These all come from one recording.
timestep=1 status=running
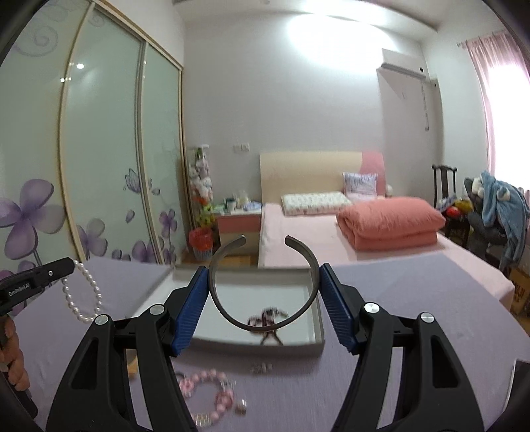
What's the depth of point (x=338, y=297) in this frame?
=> The camera is 0.08m from point (x=338, y=297).
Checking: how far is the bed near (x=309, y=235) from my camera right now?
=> I'd estimate 1.40m.
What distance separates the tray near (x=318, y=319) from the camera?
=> About 0.28m from the camera.
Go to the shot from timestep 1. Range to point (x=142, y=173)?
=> About 1.38m from the camera.
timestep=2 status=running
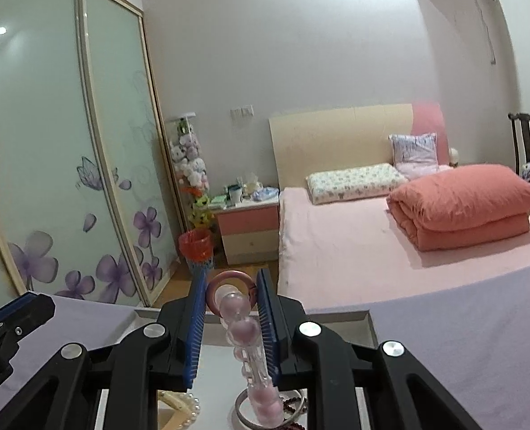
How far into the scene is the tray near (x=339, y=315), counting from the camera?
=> Approximately 0.31m.
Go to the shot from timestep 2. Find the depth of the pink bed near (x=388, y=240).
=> Somewhere near 1.13m.
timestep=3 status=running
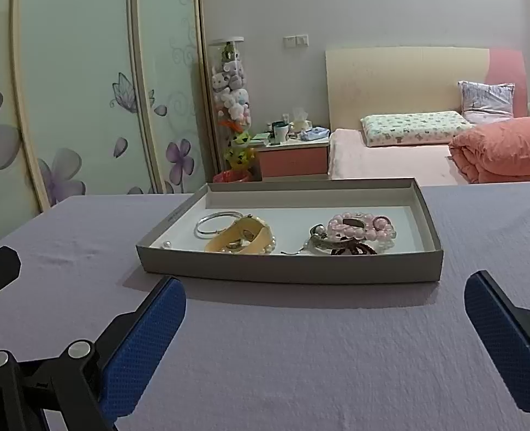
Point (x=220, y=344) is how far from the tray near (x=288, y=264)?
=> Estimated: 0.10m.
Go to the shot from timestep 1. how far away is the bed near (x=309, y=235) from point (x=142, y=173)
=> About 1.36m.
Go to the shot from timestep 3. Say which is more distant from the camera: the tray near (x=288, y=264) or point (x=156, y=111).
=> Point (x=156, y=111) is further away.
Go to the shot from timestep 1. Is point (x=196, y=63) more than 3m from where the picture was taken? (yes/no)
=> no
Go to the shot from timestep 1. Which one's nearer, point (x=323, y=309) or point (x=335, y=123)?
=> That's point (x=323, y=309).
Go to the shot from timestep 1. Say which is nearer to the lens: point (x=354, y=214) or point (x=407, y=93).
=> Point (x=354, y=214), it seems.
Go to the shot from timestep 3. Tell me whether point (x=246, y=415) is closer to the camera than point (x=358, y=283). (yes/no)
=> yes
